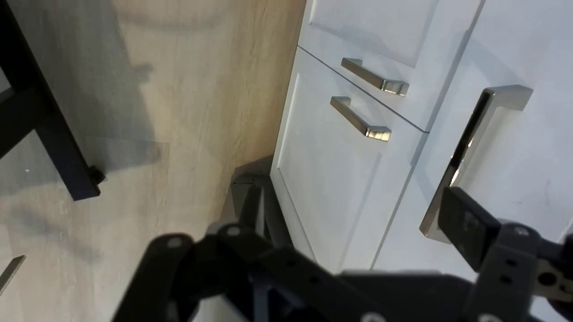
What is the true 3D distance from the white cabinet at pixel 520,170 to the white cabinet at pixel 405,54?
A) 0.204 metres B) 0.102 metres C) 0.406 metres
A
